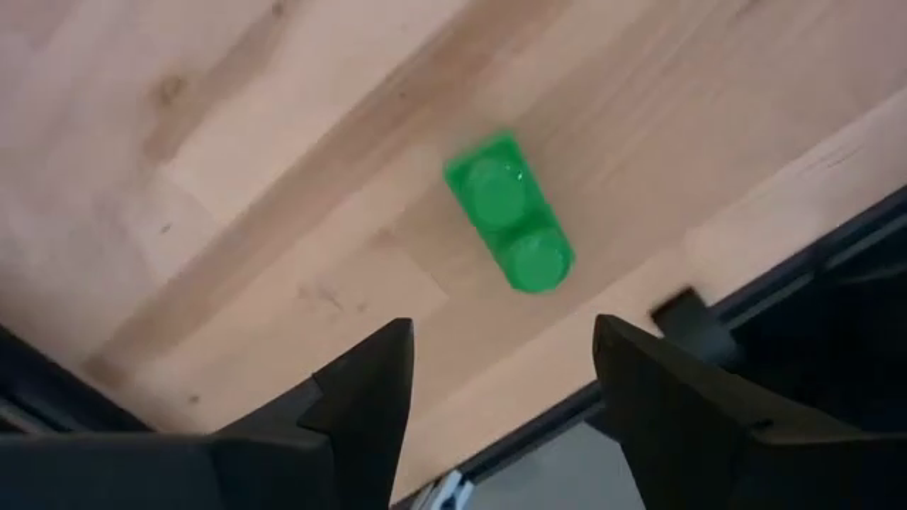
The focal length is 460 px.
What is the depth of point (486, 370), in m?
0.25
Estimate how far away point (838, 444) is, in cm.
4.4
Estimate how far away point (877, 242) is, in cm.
22.2
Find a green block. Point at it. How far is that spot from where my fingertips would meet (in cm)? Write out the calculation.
Where the fingertips would meet: pixel (499, 340), depth ≈ 11.0 cm
Green block: pixel (489, 177), depth ≈ 17.0 cm
Ahead = object depth − fingertip depth = 17.0 − 11.0 = 6.0 cm
Right of the fingertips ≈ 0.2 cm
Down from the fingertips ≈ -4.9 cm
Total distance = √(ahead² + right² + down²) = √(6.0² + 0.2² + (-4.9)²) = 7.7 cm
